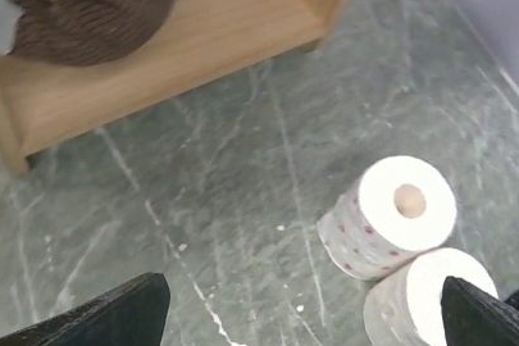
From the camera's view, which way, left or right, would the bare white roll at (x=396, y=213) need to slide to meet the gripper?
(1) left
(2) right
1
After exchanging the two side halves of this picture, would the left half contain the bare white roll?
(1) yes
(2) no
1
